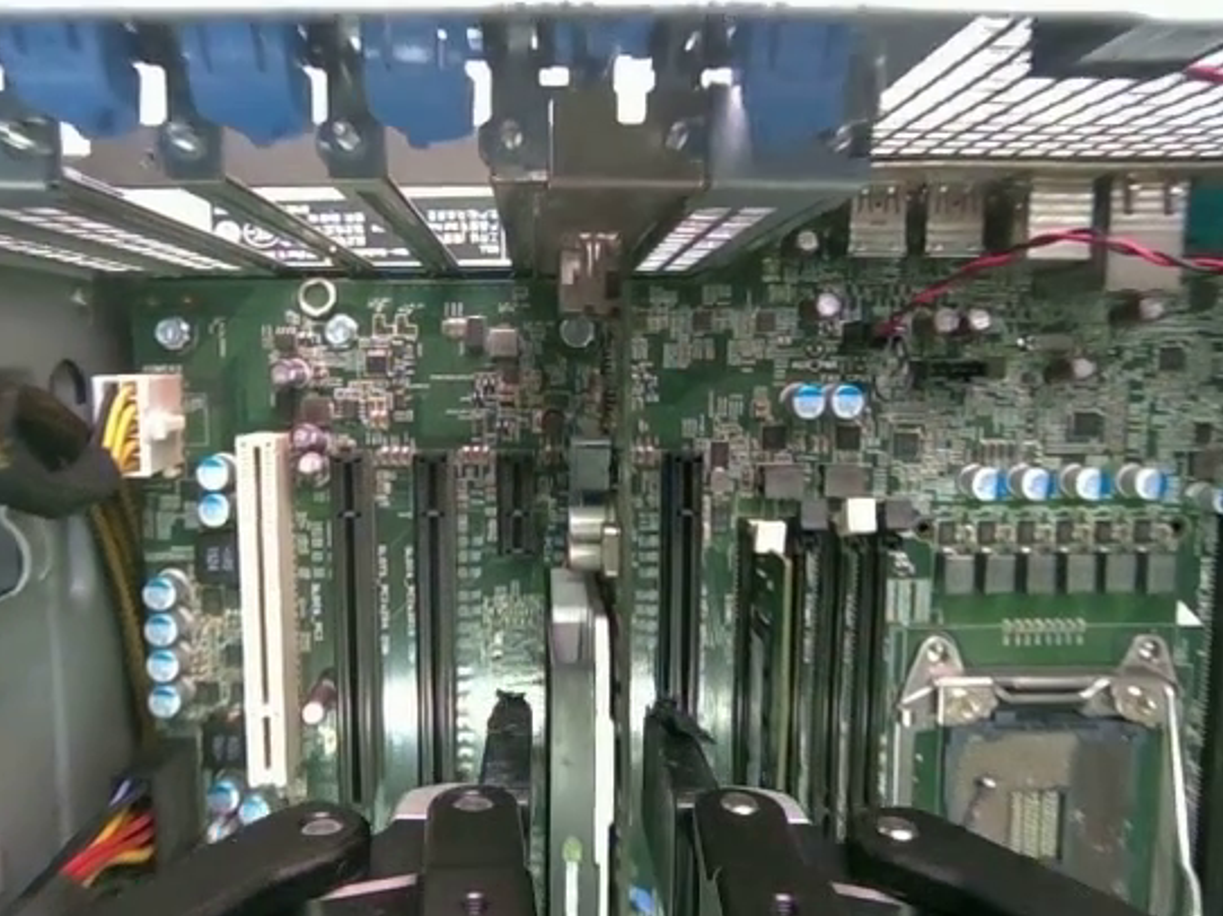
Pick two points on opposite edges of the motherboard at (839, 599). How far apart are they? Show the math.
True size ≈ 27.0 cm
Endpoints: (157, 633), (1212, 581)
Apparent size = √((1212 - 157)² + (633 - 581)²) = 1056 px
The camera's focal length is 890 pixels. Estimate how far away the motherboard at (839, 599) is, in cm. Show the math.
Distance from the camera = focal length · true size / apparent size = 890 · 27.0 / 1056 = 22.8 cm
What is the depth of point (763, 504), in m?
0.224
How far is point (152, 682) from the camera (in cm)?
22.3
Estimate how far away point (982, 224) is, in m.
0.204
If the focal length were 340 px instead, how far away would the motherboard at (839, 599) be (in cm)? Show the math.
Distance from the camera = focal length · true size / apparent size = 340 · 27.0 / 1056 = 8.7 cm
